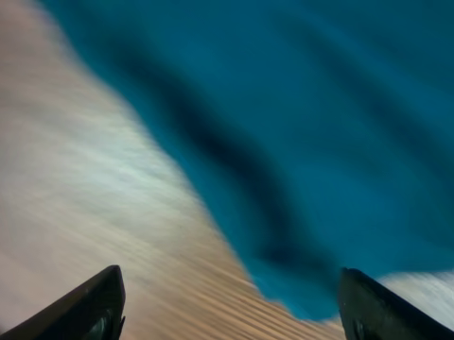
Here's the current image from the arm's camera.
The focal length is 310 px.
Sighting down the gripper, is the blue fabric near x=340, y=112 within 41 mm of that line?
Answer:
no
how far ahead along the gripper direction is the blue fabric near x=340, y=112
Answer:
Roughly 4.2 cm ahead of the tips.
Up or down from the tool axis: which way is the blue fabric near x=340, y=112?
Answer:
It's up.
